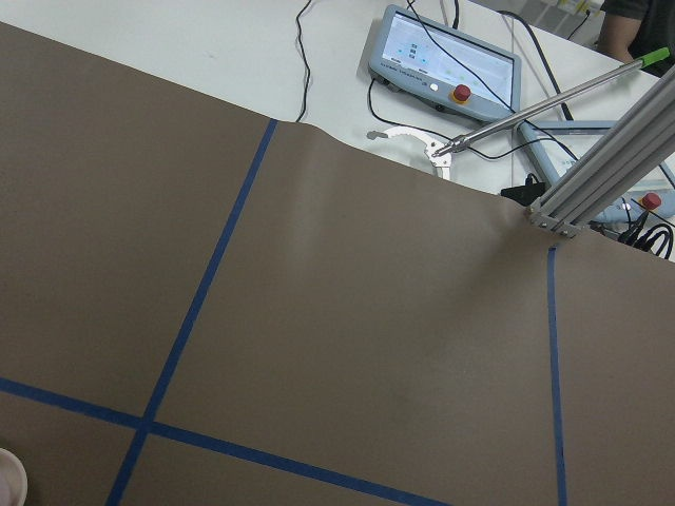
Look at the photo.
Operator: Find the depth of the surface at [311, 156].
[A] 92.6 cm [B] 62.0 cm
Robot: [B] 62.0 cm
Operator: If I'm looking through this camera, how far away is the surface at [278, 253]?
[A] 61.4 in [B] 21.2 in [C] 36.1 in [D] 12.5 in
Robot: [B] 21.2 in
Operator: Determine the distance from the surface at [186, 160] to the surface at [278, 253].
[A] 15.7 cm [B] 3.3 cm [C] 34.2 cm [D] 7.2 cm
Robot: [A] 15.7 cm
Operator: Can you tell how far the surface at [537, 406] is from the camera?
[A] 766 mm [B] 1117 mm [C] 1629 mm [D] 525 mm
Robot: [D] 525 mm
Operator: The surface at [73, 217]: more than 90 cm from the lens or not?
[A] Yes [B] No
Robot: [B] No
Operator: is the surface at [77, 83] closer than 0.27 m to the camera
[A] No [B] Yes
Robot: [A] No
